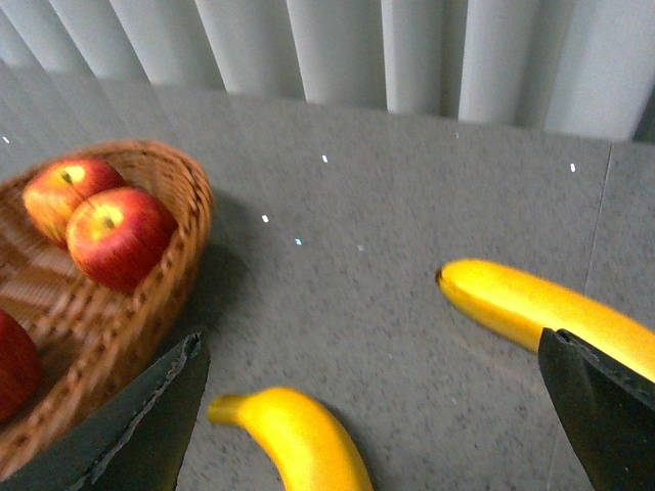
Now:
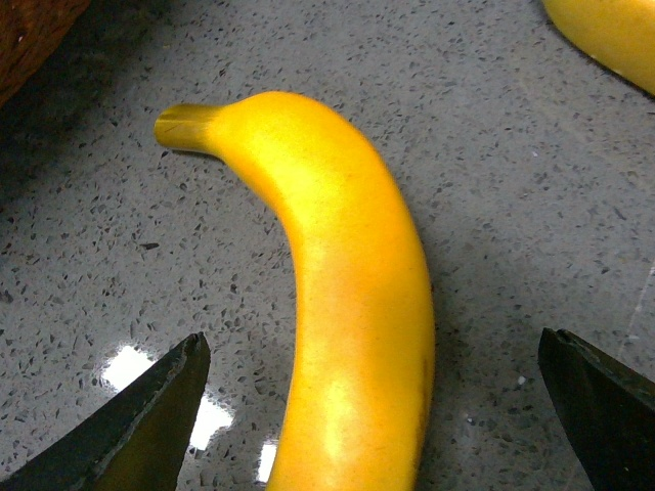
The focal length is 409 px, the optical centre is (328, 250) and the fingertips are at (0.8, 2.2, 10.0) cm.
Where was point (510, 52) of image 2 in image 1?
[431, 327]
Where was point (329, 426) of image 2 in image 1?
out of view
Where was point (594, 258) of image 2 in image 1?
[504, 479]
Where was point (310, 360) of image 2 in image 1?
out of view
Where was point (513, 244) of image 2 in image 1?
[444, 473]
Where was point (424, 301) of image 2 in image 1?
out of view
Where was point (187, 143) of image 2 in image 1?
[226, 421]
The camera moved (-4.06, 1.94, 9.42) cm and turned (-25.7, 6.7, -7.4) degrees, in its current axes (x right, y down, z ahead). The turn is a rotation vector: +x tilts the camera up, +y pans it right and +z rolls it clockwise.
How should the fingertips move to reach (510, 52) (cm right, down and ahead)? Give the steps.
In image 1: (431, 327)
Lens distortion: small
Without the rotation = (431, 327) rotated by (25.7, -6.7, 7.4) degrees = (383, 150)
Parallax in x = 383 - 510 = -127 px
Pixels from centre = 383 - 328 = 55 px
Depth = (focal length × move right - pixels from centre × move ahead) / parallax = (409 × (-4.06) - 55 × 9.42) / (-127) = (-1660.54 - 518.1) / (-127) = -2178.64 / (-127) = 17.2 cm
Right of the camera = (x - centre x) × depth / focal length = (510 - 328) × 17.2 / 409 = 7.7 cm
Down from the camera = (y - centre y) × depth / focal length = (52 - 250) × 17.2 / 409 = -8.3 cm
From the fingertips = (right, down, depth) - fingertips = (7.7, -8.3, 17.2) - (0.8, 2.2, 10.0) = (6.9, -10.5, 7.2) cm
Between the fingers? no
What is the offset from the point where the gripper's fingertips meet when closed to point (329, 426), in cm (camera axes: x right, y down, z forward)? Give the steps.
In image 1: out of view, so can't triangulate
Depth by eye ≈ 8.9 cm
Right of the camera = (x - centre x) × depth / focal length = (329 - 328) × 8.9 / 409 = 0.0 cm
Down from the camera = (y - centre y) × depth / focal length = (426 - 250) × 8.9 / 409 = 3.8 cm
From the fingertips = (right, down, depth) - fingertips = (0.0, 3.8, 8.9) - (0.8, 2.2, 10.0) = (-0.8, 1.6, -1.1) cm
Between the fingers? yes
